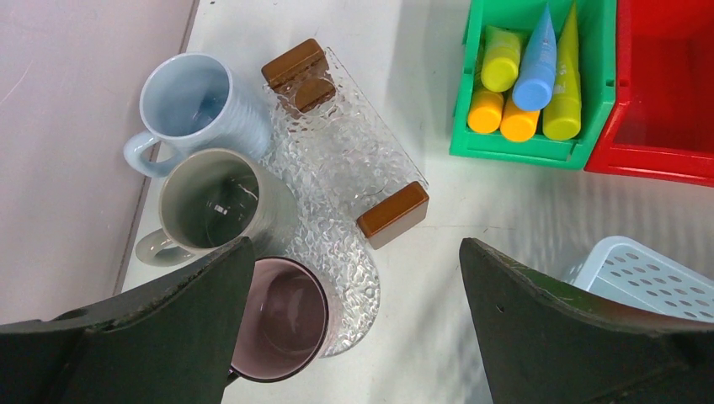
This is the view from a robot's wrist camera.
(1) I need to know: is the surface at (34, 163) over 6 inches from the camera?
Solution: Yes.
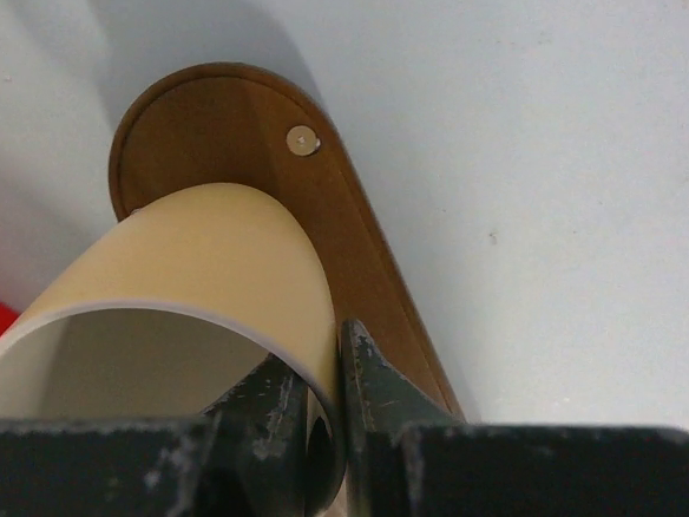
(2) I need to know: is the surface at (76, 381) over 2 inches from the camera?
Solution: Yes.
